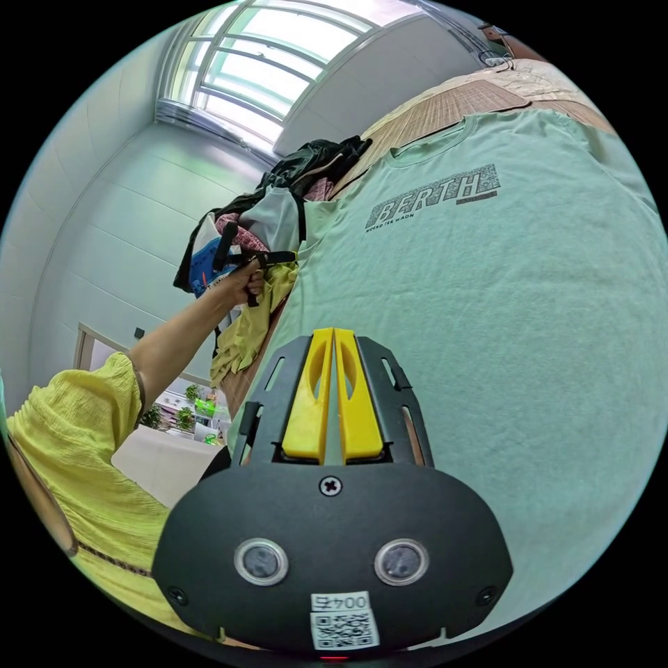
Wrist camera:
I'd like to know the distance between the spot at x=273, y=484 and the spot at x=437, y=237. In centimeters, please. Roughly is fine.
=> 33 cm
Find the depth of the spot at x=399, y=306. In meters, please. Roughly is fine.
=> 0.26 m
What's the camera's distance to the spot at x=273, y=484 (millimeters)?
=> 45 mm
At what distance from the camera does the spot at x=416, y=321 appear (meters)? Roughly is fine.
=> 0.23 m
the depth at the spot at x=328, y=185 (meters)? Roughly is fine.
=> 0.82 m
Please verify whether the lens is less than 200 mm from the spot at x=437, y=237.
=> no
